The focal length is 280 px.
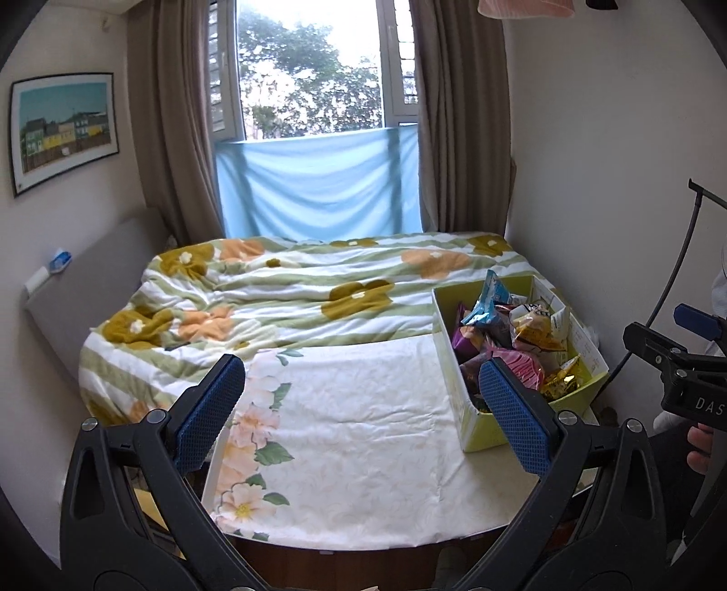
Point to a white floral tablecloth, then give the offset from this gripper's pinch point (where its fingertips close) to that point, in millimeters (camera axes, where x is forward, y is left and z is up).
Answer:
[355,409], offset (336, 15, -201)

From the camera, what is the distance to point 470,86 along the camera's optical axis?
119.7 centimetres

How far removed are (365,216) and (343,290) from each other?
76.6 cm

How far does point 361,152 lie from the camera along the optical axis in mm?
1537

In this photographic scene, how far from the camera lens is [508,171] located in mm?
1377

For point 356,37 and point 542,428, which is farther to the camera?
point 356,37

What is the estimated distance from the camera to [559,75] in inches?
29.25

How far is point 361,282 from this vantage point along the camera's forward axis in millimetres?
1124

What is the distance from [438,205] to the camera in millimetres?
1531

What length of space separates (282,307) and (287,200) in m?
0.850

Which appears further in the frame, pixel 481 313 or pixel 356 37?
pixel 356 37

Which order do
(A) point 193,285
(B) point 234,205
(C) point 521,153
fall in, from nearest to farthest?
(A) point 193,285, (C) point 521,153, (B) point 234,205

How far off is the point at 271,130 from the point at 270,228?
2.049 ft

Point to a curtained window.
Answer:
(314, 68)

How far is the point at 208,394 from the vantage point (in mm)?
81

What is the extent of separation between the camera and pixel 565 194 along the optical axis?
3.178 ft

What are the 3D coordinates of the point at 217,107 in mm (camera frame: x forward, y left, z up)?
(1293, 878, 1026)

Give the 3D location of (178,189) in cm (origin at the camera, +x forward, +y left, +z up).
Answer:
(130.0, 106.7, 51.2)

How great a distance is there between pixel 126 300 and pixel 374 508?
1.292 metres
